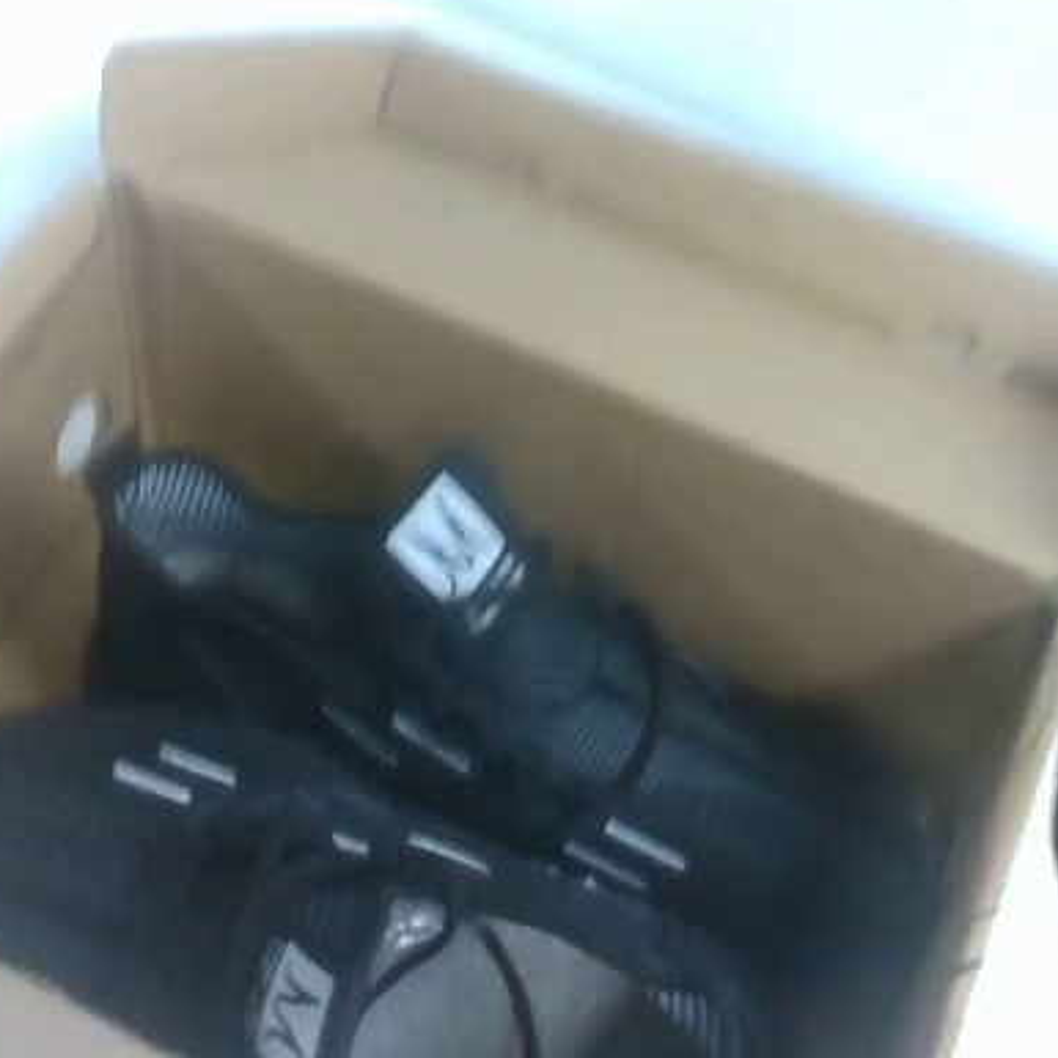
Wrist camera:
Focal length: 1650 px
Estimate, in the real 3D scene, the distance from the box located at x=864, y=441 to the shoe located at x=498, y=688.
130 mm
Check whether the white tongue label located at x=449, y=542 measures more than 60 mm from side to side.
No
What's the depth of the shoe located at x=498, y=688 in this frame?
467 mm
